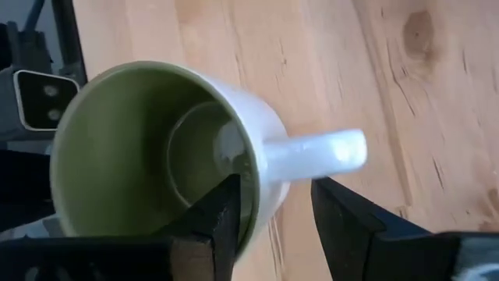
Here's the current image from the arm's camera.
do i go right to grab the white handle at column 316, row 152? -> yes
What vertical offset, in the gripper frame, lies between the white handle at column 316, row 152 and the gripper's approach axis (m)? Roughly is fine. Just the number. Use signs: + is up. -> +0.02
